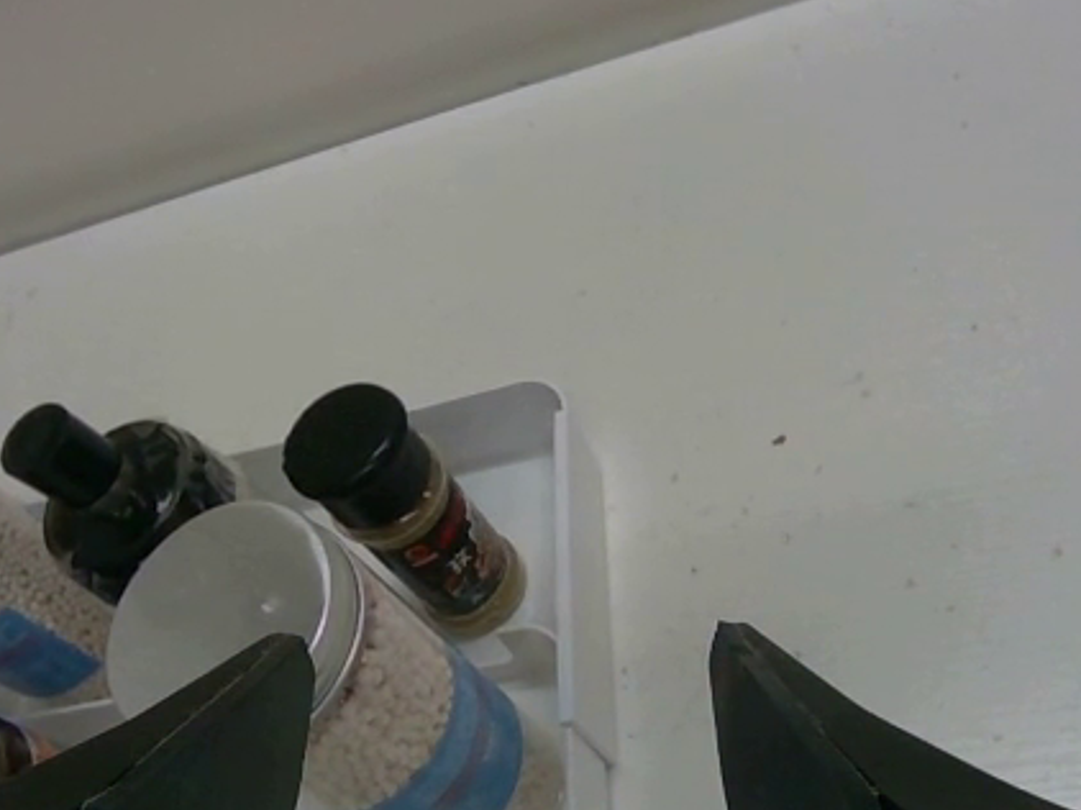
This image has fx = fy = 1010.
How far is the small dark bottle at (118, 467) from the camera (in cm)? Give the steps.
Actual size ≈ 4.8 cm
Opposite edges: (45, 528), (167, 427)
Size in the image = √((167 − 45)² + (528 − 427)²) = 158 px
Distance from the camera = focal length × actual size / size in the image = 1010 × 4.8 / 158 = 30.7 cm
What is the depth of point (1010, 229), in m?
0.385
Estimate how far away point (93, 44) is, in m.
0.561
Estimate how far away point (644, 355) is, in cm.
41.6
